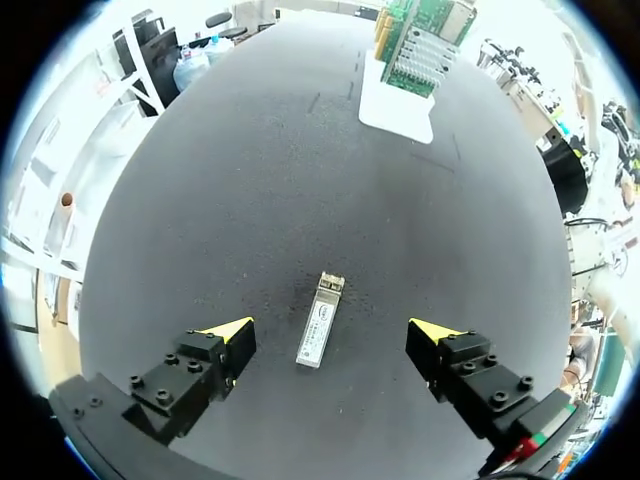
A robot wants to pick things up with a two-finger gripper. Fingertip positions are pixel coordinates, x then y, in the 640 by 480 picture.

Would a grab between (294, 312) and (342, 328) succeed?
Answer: Yes

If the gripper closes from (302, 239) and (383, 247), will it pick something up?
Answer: No

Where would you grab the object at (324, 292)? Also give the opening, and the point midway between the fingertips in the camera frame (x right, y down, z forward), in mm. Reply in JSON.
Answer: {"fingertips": [[289, 312], [348, 328]], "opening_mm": 37, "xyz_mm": [-6, 45, 119]}

